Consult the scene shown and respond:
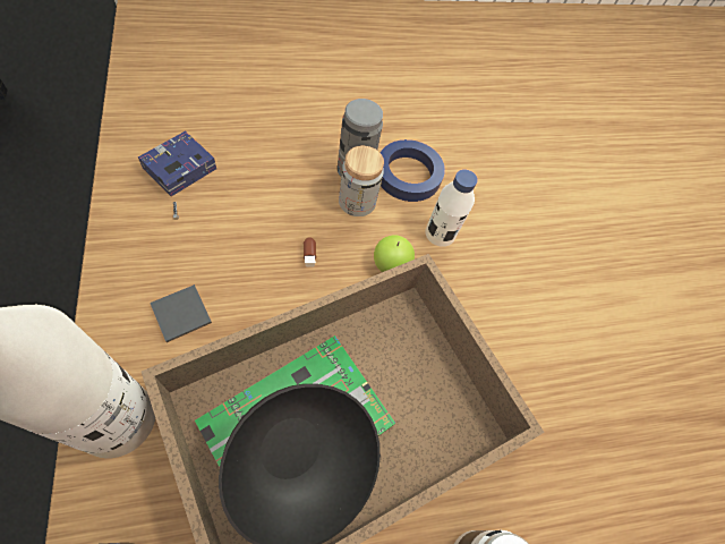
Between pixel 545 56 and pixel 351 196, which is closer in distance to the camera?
pixel 351 196

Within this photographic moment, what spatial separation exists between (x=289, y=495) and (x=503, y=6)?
108.6 cm

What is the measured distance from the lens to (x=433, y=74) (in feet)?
3.079

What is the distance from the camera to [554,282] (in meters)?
0.738

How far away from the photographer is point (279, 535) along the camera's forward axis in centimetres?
49.9

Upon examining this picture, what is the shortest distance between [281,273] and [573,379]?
43.7 centimetres

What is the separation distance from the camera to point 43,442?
53.09 inches

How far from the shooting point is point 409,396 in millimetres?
623

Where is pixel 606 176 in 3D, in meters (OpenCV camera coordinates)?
(0.440, -0.173, 0.861)

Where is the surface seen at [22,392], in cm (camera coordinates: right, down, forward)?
(-24.5, 8.7, 34.4)

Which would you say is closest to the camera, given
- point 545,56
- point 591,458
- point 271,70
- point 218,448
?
point 218,448

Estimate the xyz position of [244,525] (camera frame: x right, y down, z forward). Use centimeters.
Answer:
(-11.9, 25.4, 47.9)

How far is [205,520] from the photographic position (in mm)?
485

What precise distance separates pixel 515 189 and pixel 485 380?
36.6 centimetres

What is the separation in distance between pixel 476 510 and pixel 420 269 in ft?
0.998

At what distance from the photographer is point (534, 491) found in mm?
587

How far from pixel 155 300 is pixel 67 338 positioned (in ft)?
0.906

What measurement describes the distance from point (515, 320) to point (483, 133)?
37.0 centimetres

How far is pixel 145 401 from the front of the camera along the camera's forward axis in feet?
1.777

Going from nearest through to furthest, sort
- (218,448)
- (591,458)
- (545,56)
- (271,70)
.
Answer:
1. (218,448)
2. (591,458)
3. (271,70)
4. (545,56)

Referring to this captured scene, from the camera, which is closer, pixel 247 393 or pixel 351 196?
pixel 247 393

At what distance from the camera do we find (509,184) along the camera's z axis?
2.703 feet

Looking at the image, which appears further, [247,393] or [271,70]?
[271,70]
